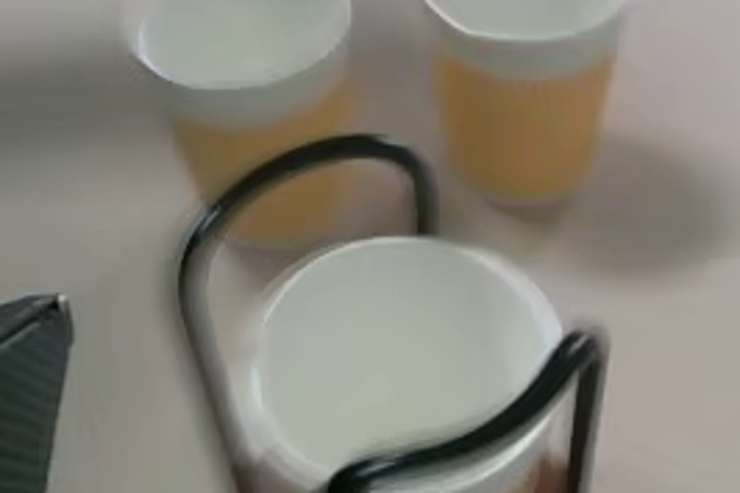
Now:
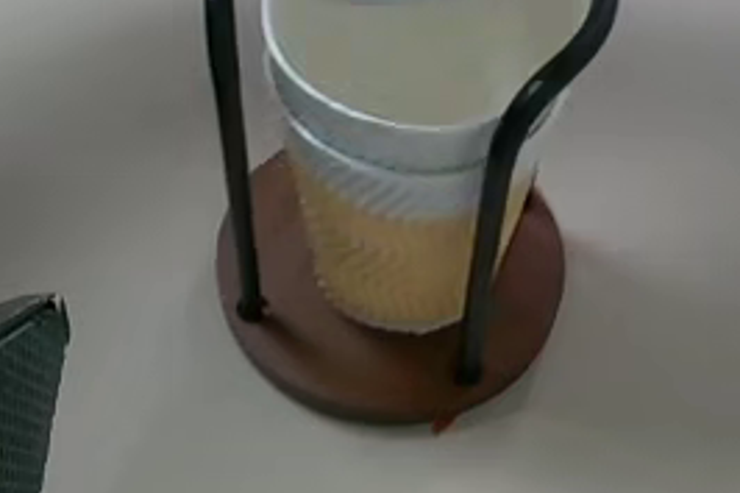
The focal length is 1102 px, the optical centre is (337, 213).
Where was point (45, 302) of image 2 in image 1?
on the gripper
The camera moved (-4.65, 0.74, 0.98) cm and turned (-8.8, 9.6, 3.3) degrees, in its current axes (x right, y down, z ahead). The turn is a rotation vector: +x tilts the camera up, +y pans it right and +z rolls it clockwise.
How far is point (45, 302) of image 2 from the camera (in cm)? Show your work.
In image 1: it moves with the camera, so can't triangulate
Estimated depth ≈ 10.1 cm
